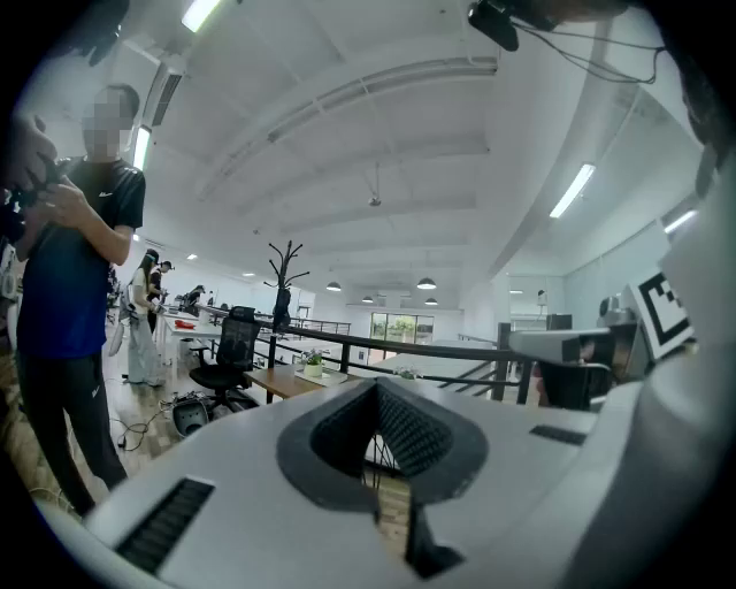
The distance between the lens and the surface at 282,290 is 126.3 centimeters.
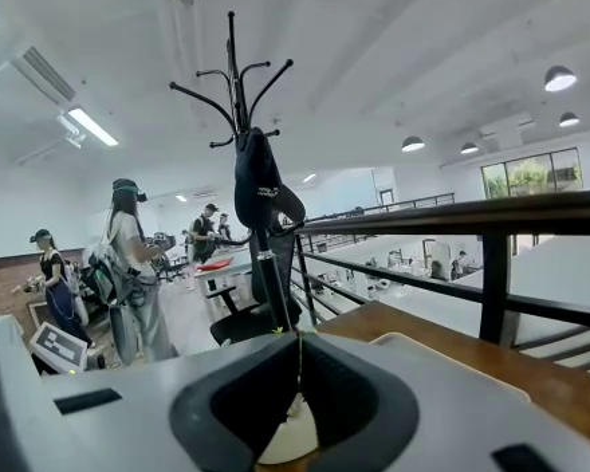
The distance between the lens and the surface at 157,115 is 285.8 centimeters.
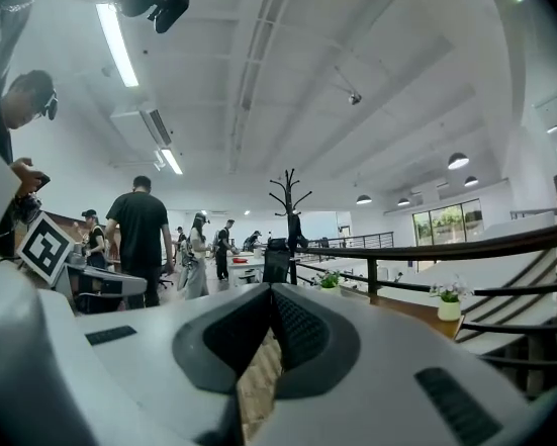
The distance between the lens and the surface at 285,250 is 205.8 centimeters.
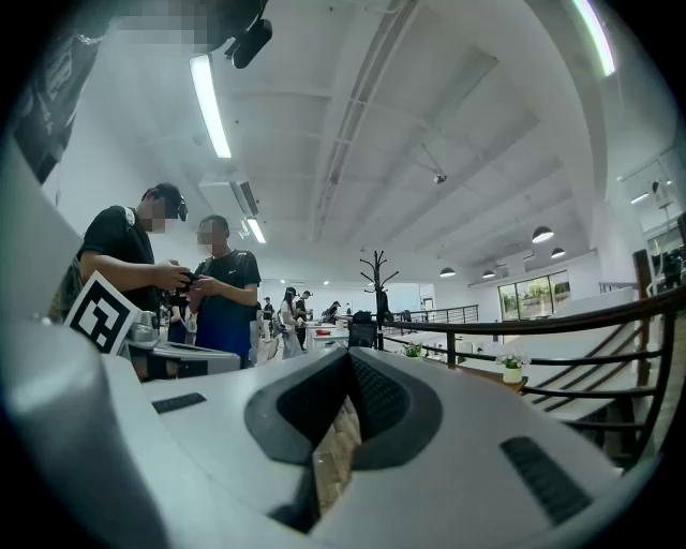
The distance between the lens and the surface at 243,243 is 460.8 centimeters.
